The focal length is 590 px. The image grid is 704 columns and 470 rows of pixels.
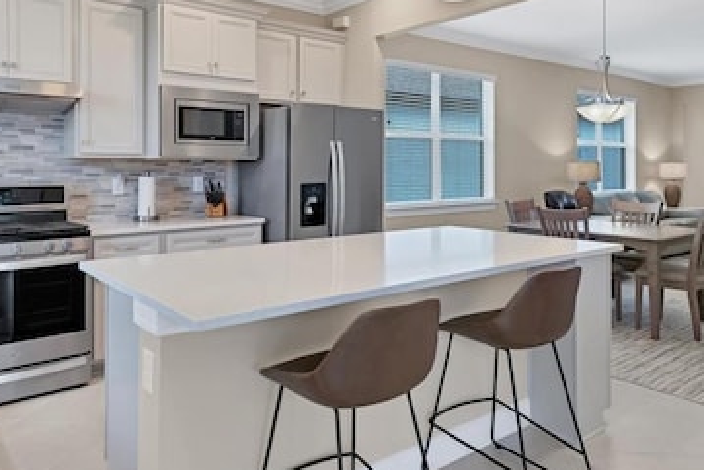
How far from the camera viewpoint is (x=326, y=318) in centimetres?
215

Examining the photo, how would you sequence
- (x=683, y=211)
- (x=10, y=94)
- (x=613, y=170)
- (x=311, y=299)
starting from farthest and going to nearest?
(x=613, y=170) > (x=683, y=211) > (x=10, y=94) > (x=311, y=299)

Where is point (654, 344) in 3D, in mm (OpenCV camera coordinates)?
(2123, 745, 4303)

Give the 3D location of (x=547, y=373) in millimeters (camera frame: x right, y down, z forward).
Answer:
(915, 635, 2888)

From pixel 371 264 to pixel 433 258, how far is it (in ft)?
0.94

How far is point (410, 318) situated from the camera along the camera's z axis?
1749 mm

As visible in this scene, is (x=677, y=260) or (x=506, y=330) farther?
(x=677, y=260)

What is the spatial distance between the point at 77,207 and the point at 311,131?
1.64 m

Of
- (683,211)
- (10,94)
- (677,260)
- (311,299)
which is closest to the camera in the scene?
(311,299)

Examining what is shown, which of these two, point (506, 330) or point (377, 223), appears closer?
point (506, 330)

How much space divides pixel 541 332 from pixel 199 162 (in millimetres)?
3002

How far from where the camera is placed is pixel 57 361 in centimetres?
337

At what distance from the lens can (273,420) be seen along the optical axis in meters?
2.00

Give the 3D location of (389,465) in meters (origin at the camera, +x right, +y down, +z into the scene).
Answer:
(0.14, 0.89, 2.45)

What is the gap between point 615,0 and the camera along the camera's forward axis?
5.03m

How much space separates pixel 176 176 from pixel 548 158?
4.93 m

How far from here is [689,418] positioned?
10.3 ft

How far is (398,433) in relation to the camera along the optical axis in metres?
2.48

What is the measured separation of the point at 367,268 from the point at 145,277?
763 mm

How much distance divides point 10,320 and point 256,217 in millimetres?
1676

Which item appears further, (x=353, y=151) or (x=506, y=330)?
(x=353, y=151)

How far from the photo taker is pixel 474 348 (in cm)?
275

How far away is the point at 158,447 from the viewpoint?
183 cm
